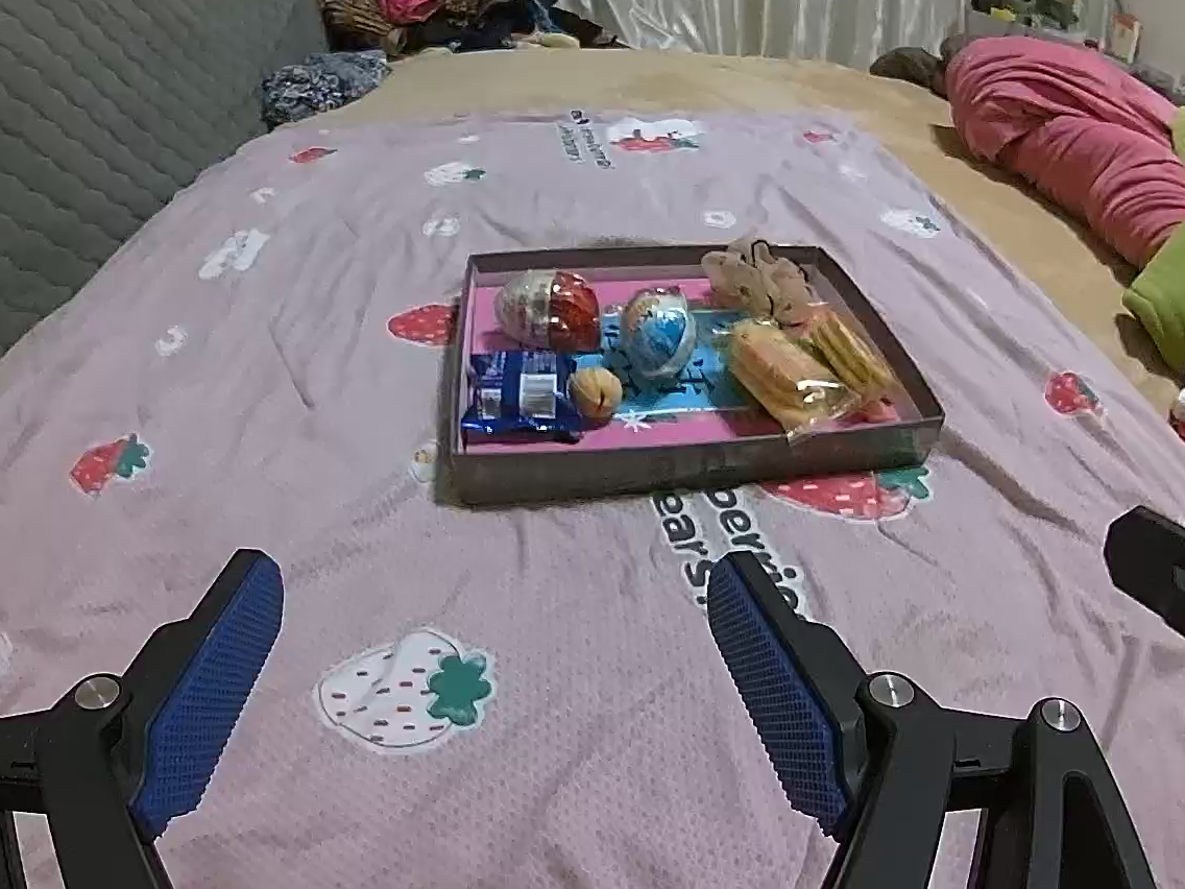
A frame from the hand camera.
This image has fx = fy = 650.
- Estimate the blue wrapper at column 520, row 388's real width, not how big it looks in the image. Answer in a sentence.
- To grasp the blue wrapper at column 520, row 388, the gripper must open about 2.3 inches.
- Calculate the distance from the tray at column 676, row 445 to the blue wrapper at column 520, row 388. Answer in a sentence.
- The distance from the tray at column 676, row 445 to the blue wrapper at column 520, row 388 is 4.0 inches.
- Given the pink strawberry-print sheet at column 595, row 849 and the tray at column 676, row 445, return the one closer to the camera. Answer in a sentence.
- Comparing how far the pink strawberry-print sheet at column 595, row 849 and the tray at column 676, row 445 are from the camera, the nearer is the pink strawberry-print sheet.
